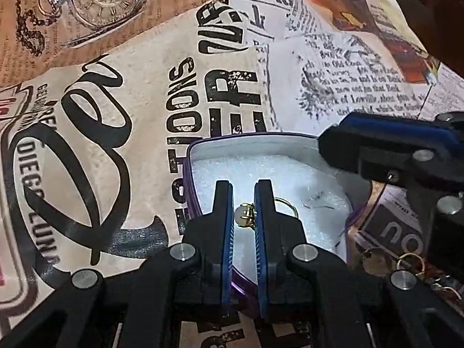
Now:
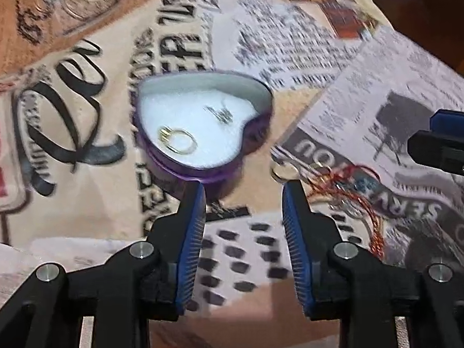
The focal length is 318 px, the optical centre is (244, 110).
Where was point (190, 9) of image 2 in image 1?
[237, 32]
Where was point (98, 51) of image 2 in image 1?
[118, 80]
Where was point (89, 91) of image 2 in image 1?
[108, 139]
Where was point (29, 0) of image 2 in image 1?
[32, 0]
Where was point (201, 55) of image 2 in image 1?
[259, 100]
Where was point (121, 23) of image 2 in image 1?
[146, 42]
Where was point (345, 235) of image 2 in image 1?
hidden
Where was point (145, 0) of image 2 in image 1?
[174, 13]
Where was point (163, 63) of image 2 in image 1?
[212, 110]
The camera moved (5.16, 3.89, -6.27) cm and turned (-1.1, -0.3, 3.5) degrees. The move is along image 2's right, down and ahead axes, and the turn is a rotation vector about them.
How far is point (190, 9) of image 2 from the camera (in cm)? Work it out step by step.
Match in image 1: (237, 32)
Lens distortion: too large to triangulate
Depth ≈ 34.1 cm
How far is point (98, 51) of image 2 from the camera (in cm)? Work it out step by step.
Match in image 1: (118, 80)
Lens distortion: too large to triangulate
Depth ≈ 30.4 cm
